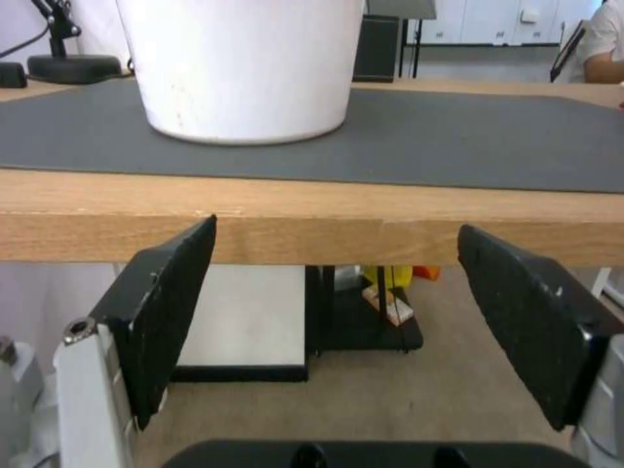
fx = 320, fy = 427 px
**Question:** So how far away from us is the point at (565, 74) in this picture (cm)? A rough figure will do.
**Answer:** 203cm.

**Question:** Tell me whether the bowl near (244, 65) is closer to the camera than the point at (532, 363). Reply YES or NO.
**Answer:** NO.

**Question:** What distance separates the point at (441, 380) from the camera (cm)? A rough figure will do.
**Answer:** 112cm.

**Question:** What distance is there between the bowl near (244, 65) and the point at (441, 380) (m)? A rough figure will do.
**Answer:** 1.14m.

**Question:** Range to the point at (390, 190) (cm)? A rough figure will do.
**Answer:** 20cm.

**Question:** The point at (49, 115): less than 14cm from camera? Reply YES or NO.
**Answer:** NO.

